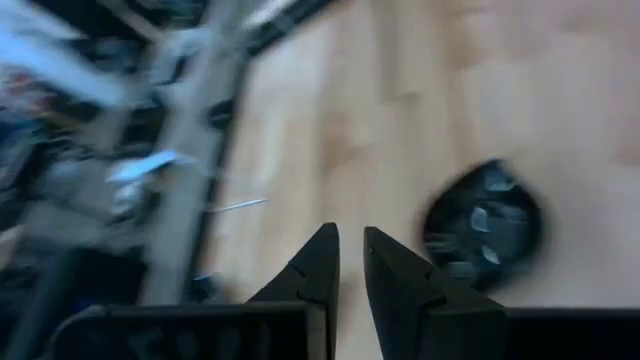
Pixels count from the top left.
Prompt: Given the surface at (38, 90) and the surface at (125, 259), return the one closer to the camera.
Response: The surface at (125, 259) is closer.

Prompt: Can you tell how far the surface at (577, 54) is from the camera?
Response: Maybe 262 millimetres.

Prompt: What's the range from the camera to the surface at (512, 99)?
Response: It's roughly 282 millimetres from the lens.

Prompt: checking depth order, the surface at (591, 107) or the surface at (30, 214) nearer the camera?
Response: That's the surface at (591, 107).

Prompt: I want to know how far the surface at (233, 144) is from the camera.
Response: Around 584 millimetres.

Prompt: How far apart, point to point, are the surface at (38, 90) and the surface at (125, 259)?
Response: My estimate is 2596 millimetres.

